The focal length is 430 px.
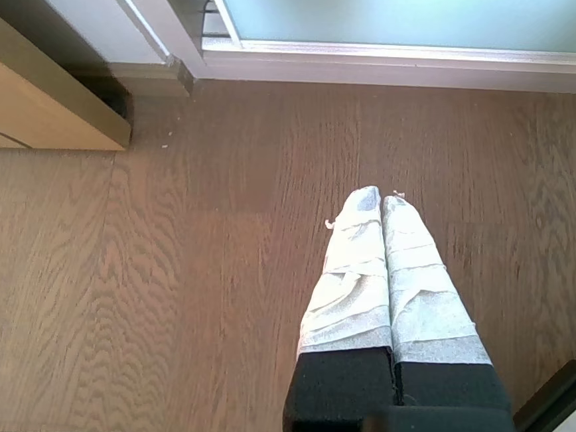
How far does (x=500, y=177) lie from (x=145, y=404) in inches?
25.39

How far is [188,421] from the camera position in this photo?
64.4cm

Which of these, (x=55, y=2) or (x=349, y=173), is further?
(x=349, y=173)

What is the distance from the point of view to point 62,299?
0.710m

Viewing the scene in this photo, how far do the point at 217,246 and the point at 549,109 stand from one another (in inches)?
22.94

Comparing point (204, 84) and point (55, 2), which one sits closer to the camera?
point (55, 2)

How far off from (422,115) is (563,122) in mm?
232

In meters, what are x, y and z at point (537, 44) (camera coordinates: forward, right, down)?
(0.592, 0.361, -0.250)

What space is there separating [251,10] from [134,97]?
27.8 centimetres

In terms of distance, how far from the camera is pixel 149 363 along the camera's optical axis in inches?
26.37

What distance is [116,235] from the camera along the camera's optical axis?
2.361 ft

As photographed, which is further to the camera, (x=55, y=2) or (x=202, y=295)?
(x=202, y=295)

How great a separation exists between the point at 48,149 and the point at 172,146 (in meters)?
0.207

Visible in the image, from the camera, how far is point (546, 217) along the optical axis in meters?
0.637

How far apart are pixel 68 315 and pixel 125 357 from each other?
0.374 ft

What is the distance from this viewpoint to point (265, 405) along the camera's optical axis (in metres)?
0.634

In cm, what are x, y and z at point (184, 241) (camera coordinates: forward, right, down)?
(70.3, -16.0, 4.1)

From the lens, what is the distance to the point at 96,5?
56.3 centimetres

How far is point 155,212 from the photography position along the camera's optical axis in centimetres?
71.9

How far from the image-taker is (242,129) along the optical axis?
73.1 centimetres

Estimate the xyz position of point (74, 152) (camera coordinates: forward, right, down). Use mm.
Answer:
(756, -348, -105)
